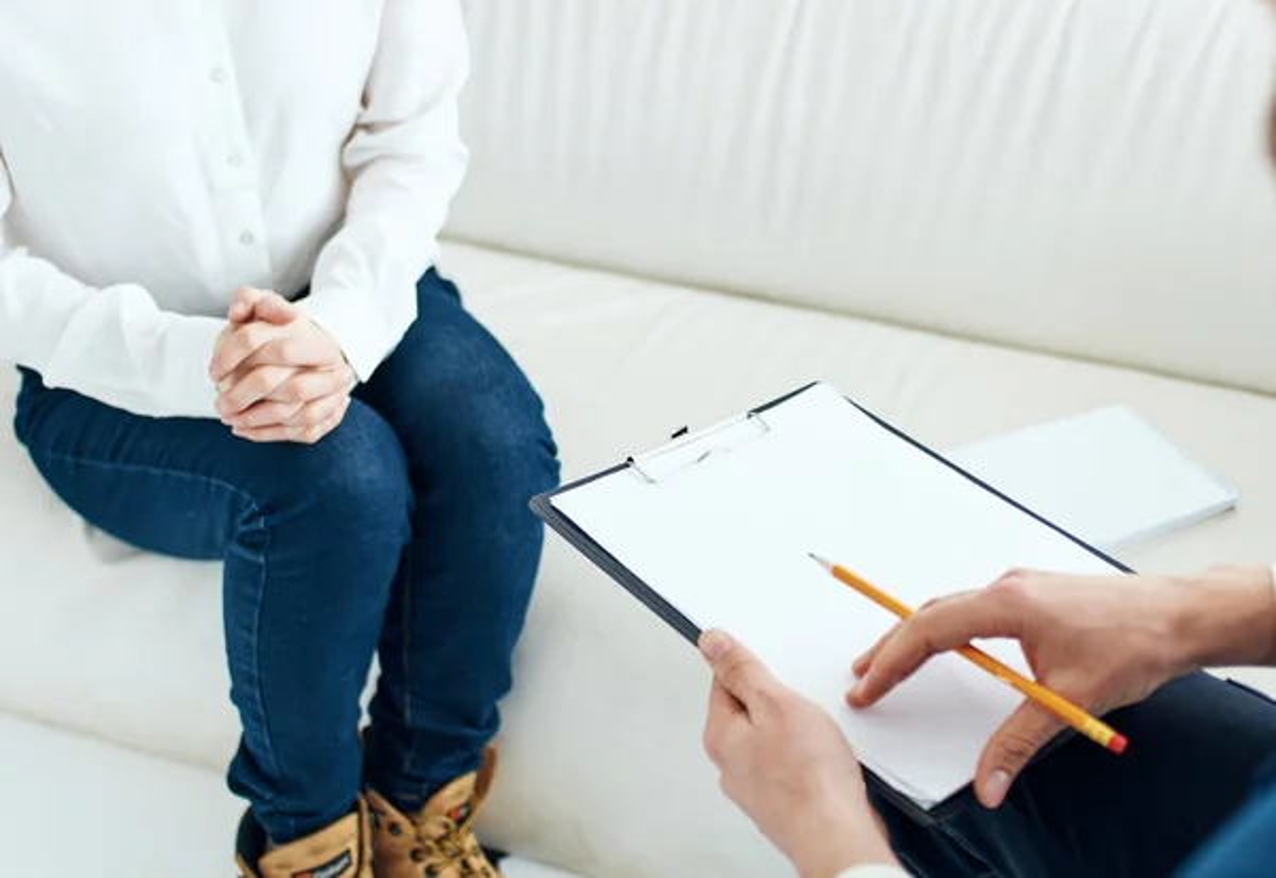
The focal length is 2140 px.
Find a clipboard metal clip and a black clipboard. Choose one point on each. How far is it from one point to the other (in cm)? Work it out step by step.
Clipboard metal clip: pixel (698, 447), depth ≈ 119.3 cm
Black clipboard: pixel (694, 632), depth ≈ 108.5 cm
Offset across the image ≈ 9.3 cm
Depth offset = 119.3 - 108.5 = 10.8 cm
Total distance = √(offset across the image² + depth offset²) = √(9.3² + 10.8²) = 14.3 cm
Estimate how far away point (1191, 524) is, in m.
1.42
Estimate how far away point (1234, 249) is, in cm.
153.6
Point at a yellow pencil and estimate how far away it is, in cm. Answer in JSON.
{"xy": [994, 666], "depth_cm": 102.7}
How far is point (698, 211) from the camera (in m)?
1.63
